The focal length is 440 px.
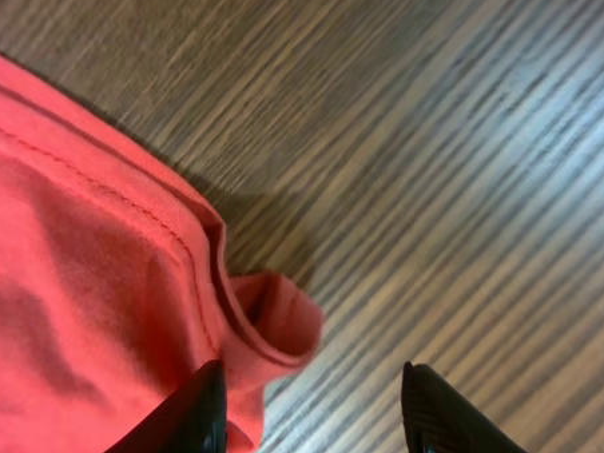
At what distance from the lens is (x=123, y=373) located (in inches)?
5.06

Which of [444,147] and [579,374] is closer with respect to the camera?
[444,147]

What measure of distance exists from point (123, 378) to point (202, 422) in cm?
6.6

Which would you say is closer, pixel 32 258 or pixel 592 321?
pixel 32 258

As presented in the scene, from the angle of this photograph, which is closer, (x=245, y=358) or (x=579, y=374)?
(x=245, y=358)

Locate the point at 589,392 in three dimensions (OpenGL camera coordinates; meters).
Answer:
(0.105, -0.060, -0.152)

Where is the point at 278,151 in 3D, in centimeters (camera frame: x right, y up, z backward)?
(-0.6, 2.0, -11.9)

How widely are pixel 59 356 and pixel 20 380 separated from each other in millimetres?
14

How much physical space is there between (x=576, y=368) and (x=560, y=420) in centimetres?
2.2

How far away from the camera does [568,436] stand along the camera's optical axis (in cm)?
15.6

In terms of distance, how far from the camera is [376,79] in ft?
0.38

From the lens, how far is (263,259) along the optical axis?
0.416ft

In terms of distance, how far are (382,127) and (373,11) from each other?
1.17 inches

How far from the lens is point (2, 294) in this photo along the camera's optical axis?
0.12m

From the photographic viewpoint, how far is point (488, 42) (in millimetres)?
114

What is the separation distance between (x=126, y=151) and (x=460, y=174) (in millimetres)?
92

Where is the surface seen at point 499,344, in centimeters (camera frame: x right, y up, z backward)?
(6.6, -4.0, -14.2)

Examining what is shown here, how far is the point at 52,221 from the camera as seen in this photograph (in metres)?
0.12

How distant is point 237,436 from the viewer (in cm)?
13.6

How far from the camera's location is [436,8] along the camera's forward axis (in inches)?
4.37

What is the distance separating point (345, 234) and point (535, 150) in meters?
0.06
